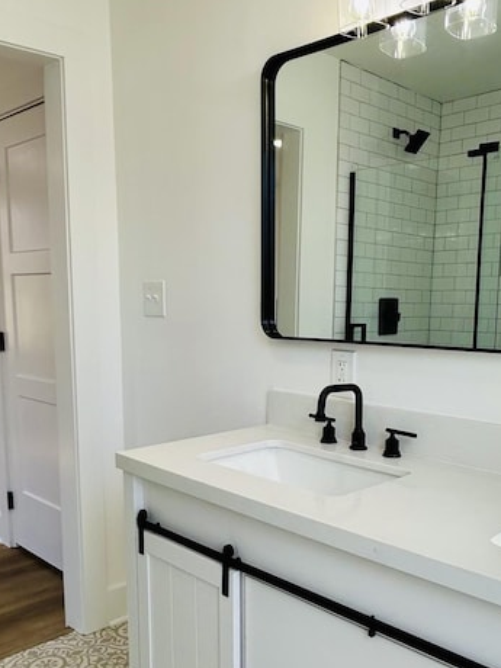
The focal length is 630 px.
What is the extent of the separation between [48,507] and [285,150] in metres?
2.15

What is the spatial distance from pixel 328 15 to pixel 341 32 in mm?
156

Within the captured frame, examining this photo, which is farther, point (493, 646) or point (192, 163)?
point (192, 163)

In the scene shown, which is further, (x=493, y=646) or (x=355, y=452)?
(x=355, y=452)

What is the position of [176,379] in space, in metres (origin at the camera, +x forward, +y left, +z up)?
(2.31, 0.26, -0.17)

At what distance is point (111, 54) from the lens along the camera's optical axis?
101 inches

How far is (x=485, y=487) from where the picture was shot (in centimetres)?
125

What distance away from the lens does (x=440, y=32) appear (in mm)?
1488

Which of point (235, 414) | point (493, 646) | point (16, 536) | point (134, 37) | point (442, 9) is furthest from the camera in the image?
point (16, 536)

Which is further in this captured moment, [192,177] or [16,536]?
[16,536]

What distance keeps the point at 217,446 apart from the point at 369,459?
0.40 metres

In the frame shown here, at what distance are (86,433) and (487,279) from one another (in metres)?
1.67

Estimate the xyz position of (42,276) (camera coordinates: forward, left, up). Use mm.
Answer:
(3058, 945, 254)

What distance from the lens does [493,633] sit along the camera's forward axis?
85 centimetres

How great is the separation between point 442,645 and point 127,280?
1.93m

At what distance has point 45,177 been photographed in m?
2.98

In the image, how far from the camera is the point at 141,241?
2.45 meters

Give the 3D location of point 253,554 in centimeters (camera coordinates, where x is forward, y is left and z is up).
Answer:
(126, -1, -45)

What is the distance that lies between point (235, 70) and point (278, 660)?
167 cm

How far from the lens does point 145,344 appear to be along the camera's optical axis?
246cm

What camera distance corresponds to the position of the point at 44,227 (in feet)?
9.93

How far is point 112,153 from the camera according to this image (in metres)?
2.57

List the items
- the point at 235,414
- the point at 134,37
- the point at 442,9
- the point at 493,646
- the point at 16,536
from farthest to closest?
the point at 16,536
the point at 134,37
the point at 235,414
the point at 442,9
the point at 493,646
